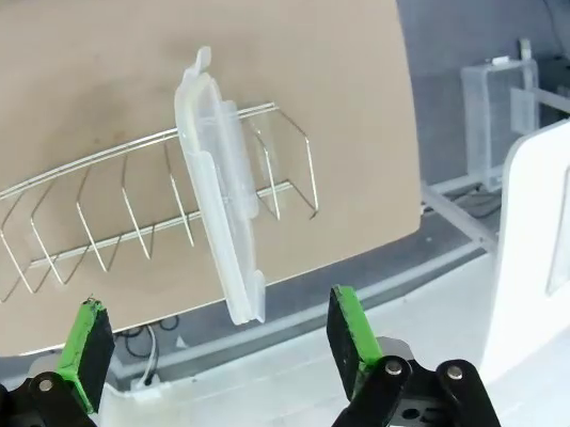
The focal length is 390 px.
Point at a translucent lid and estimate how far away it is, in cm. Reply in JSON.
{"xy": [208, 123], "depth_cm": 23.6}
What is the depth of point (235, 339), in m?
1.642
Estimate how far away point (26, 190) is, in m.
0.364
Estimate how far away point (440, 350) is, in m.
1.310
